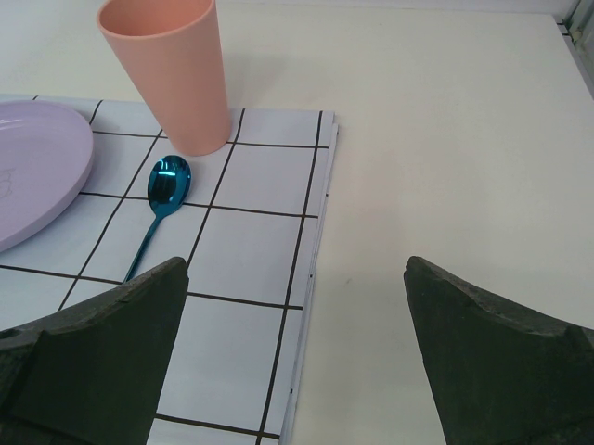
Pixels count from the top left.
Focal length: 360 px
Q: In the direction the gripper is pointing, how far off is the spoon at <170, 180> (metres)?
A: 0.140
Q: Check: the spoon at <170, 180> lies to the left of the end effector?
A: yes
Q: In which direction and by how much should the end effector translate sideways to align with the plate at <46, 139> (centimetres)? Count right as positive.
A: -25.9
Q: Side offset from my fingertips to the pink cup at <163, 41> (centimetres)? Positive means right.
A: -9.1
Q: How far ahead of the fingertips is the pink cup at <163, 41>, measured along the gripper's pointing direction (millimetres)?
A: 173
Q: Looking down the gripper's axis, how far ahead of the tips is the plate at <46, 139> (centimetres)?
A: 22.1
